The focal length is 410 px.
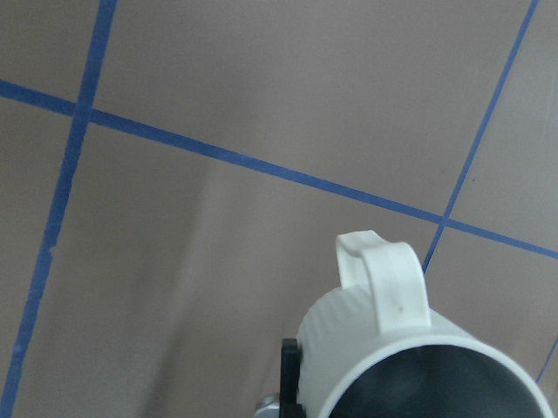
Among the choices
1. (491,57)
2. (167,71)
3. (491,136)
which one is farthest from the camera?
(491,136)

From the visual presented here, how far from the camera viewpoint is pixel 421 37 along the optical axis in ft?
1.255

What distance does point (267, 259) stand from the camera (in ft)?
1.239

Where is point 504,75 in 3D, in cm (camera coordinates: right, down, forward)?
(24.8, -15.1, 44.7)

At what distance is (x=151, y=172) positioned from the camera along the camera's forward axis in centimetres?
30.8

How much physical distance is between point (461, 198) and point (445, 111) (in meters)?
0.110

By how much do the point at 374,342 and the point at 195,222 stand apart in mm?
221

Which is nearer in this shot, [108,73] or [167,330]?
[108,73]

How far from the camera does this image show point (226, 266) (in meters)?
0.360

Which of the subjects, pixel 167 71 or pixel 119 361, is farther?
pixel 119 361

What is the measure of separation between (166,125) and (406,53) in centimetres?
23.4

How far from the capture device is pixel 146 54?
0.284 m

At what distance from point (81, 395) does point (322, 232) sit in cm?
25.3

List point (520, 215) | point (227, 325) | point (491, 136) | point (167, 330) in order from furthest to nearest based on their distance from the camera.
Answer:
point (520, 215) > point (491, 136) > point (227, 325) > point (167, 330)

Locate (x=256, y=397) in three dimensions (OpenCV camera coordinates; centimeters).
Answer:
(-2.4, 19.3, 42.1)

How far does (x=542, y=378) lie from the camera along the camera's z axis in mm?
708

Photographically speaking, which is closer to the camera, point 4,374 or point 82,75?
point 82,75

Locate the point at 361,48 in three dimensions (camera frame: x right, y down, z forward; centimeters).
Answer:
(7.2, -14.4, 35.7)

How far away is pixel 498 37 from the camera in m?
0.426

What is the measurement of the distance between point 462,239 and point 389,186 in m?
0.148

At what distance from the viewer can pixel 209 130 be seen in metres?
0.319

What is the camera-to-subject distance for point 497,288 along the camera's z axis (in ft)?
1.847

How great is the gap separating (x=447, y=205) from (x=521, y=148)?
12.8 centimetres
